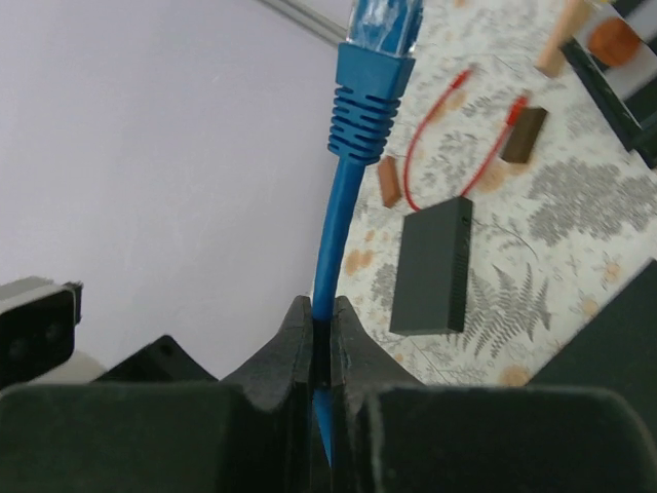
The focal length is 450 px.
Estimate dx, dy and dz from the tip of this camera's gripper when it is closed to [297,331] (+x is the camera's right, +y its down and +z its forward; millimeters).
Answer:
(-6, 1, -41)

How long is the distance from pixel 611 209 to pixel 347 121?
1.238 feet

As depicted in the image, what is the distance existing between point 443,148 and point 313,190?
0.330 meters

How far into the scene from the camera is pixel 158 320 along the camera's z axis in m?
0.745

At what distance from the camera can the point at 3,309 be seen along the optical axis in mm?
188

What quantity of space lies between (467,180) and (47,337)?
1.564 ft

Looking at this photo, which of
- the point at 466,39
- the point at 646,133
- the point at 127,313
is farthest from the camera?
the point at 127,313

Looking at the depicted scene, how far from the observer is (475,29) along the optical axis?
0.638m

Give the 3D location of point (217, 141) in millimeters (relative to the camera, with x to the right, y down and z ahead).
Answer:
(-200, -189, 798)

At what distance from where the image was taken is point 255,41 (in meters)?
0.834

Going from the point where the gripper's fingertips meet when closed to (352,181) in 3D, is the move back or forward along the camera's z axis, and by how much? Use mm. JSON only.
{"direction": "back", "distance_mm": 51}

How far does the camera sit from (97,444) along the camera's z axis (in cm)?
3.1

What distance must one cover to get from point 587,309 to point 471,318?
125 mm

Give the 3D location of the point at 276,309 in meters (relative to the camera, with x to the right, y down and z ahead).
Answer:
(-0.099, 0.120, 0.844)

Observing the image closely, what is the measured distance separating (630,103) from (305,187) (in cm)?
59.4

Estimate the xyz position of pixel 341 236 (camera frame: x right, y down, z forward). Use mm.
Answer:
(3, -2, 107)

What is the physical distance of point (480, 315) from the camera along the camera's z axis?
0.466 metres

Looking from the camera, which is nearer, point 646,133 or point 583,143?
point 646,133

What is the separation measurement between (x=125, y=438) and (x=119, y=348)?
2.540 feet

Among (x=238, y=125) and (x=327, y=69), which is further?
(x=327, y=69)

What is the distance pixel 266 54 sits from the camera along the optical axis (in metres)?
0.844

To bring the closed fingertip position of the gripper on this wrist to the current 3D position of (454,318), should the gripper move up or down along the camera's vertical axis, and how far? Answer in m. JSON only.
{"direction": "down", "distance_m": 0.058}

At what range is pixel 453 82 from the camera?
2.112ft

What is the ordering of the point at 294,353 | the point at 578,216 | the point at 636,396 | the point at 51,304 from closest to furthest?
the point at 294,353 → the point at 51,304 → the point at 636,396 → the point at 578,216

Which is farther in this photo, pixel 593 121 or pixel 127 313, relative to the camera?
pixel 127 313

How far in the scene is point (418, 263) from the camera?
1.781ft

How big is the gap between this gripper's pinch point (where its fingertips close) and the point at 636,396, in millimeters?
272
